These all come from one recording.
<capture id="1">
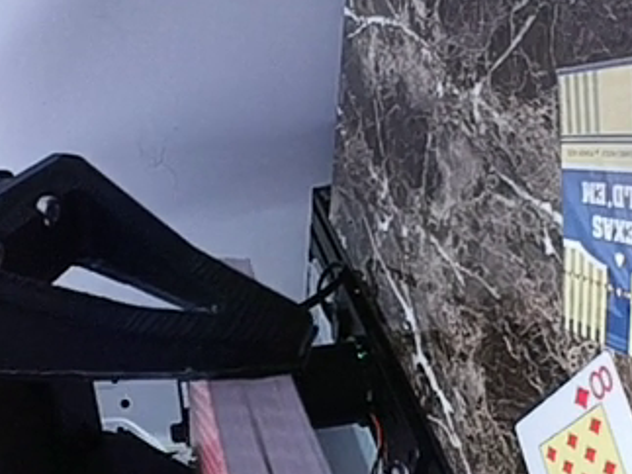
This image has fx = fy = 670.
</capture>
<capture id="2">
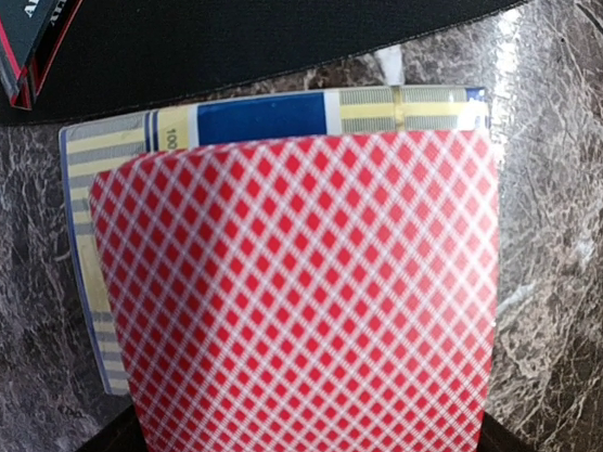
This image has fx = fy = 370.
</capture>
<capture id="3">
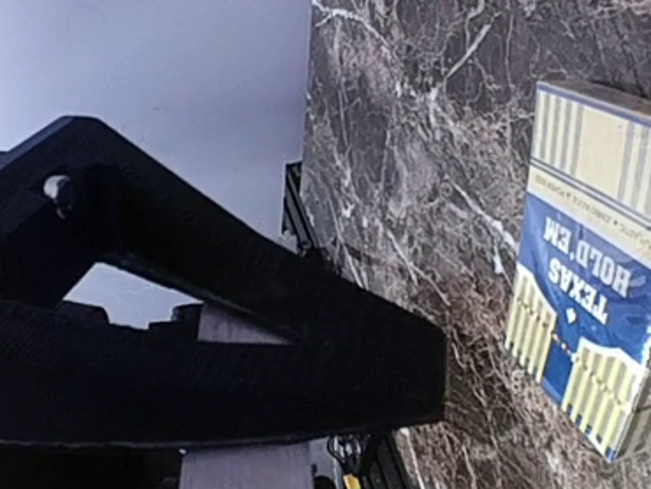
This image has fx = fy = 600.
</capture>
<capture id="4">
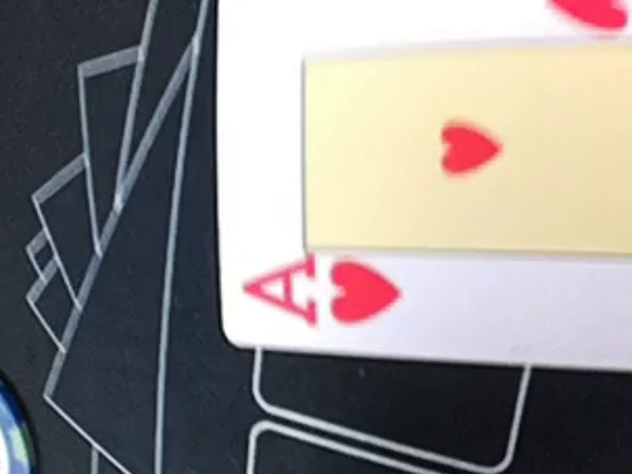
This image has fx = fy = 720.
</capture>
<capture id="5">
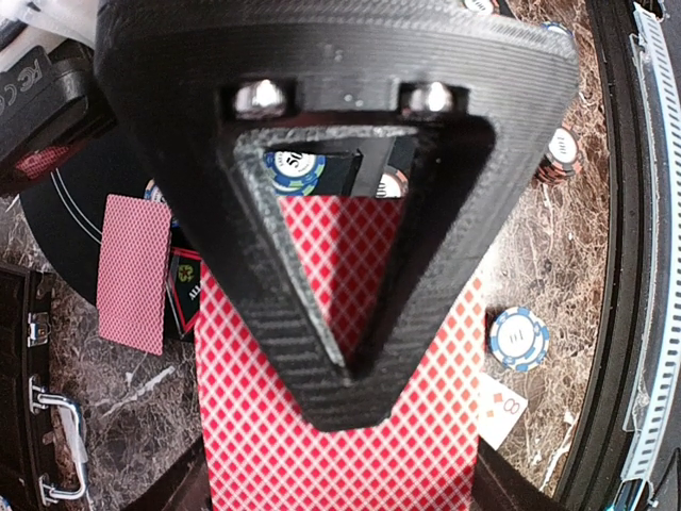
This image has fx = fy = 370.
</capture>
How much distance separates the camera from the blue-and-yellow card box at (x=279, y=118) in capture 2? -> 0.066m
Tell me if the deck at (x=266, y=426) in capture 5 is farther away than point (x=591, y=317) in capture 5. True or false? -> false
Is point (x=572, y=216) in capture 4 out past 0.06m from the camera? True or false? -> true
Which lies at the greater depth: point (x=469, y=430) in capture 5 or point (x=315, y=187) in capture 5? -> point (x=315, y=187) in capture 5
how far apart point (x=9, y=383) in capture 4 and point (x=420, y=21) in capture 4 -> 0.118m
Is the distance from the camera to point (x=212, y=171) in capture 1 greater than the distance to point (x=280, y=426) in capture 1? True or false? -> true
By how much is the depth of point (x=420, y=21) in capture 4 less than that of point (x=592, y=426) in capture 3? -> 0.051m
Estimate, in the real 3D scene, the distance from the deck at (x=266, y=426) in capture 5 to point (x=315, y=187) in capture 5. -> 0.186m
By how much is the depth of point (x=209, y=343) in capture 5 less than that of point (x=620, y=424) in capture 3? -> 0.070m
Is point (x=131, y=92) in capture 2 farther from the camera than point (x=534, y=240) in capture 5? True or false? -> false
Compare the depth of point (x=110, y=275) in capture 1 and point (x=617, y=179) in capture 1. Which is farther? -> point (x=617, y=179) in capture 1
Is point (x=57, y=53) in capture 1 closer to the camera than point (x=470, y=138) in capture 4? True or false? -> false
